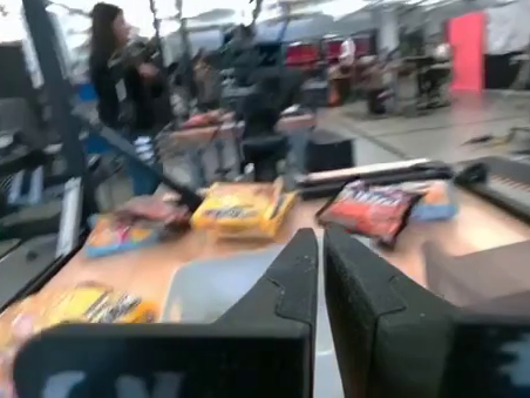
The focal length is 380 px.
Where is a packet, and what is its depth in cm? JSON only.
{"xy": [367, 209], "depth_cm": 56.9}
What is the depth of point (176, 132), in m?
2.153
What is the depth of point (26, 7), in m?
0.642
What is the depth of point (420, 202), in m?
0.601
